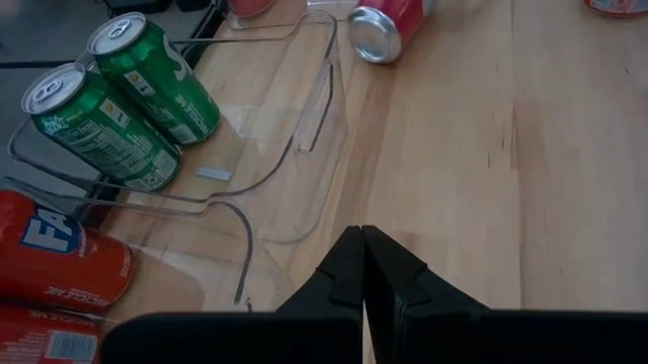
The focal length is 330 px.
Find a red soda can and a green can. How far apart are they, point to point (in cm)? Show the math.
Red soda can: pixel (46, 337), depth ≈ 22.4 cm
Green can: pixel (143, 65), depth ≈ 27.4 cm
Gap in the image plane ≈ 21.0 cm
Depth gap = 27.4 − 22.4 = 5.0 cm
Distance = √(gap in the image plane² + depth gap²) = √(21.0² + 5.0²) = 21.6 cm
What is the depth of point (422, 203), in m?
0.267
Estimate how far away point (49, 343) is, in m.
0.226
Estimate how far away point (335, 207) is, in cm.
28.5
